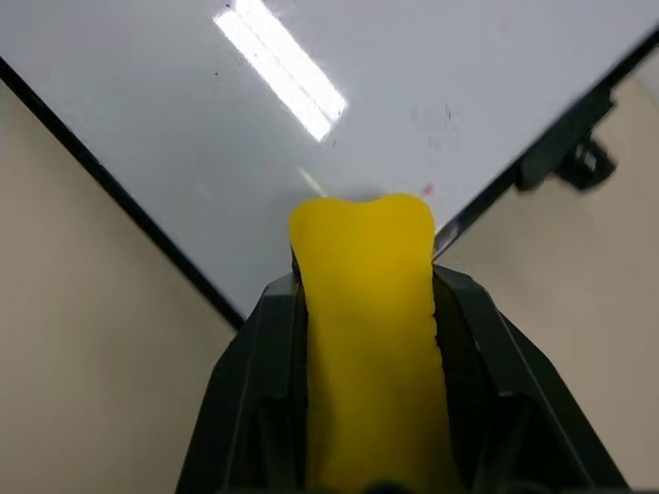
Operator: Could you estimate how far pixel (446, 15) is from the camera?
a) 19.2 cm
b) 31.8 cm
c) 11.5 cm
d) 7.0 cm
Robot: c
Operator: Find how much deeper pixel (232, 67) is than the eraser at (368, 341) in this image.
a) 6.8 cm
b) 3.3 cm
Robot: b
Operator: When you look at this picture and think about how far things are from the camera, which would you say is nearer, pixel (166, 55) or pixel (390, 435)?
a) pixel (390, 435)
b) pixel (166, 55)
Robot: a
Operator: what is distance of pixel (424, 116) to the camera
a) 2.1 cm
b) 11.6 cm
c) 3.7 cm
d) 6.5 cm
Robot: b
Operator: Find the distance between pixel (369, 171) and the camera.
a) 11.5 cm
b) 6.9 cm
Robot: a
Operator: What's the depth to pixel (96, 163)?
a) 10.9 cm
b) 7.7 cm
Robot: a
